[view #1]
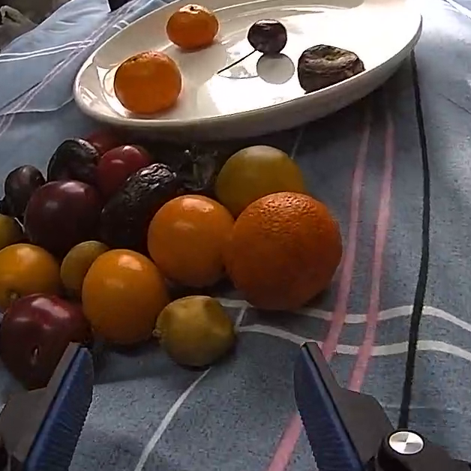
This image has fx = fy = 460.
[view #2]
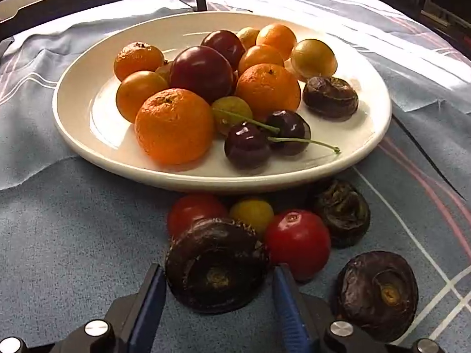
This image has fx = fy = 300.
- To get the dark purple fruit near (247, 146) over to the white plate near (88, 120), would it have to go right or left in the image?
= left
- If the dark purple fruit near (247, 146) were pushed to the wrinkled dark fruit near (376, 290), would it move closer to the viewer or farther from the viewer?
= closer
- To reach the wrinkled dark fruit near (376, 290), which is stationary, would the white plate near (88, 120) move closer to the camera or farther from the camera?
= closer
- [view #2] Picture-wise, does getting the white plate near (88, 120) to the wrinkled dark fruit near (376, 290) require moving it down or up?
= down
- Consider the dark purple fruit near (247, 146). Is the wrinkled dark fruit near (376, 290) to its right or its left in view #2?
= right
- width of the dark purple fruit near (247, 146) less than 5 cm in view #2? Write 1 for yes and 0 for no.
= 1
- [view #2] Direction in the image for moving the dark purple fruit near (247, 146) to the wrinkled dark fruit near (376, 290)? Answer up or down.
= down
